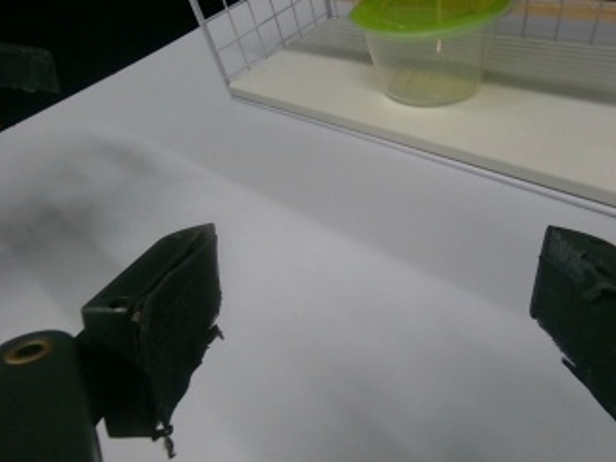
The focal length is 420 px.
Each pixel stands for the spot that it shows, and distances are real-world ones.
Straight-line distance, the spot at pixel (489,328) to the spot at pixel (116,160): 330 millimeters.
Of the spot at pixel (395,258) and the spot at pixel (407,97), the one in front from the camera's view is the spot at pixel (395,258).
The image puts the spot at pixel (489,328) at a depth of 186 millimeters.
From where the picture was taken, the spot at pixel (333,280) is about 227 millimeters away.
The camera is separated from the spot at pixel (274,114) by 369 millimeters.
The z-distance from the camera to the spot at pixel (116,160) is 375 millimeters.
